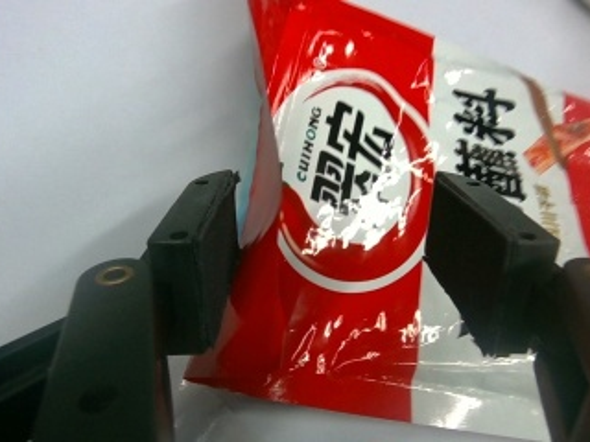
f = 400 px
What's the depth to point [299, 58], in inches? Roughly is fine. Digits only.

5

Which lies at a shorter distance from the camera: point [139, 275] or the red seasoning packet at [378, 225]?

point [139, 275]

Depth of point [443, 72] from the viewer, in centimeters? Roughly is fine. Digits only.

17

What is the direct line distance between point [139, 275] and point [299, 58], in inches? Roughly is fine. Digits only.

4

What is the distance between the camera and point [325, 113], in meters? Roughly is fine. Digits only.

0.14

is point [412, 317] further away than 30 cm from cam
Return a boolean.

False

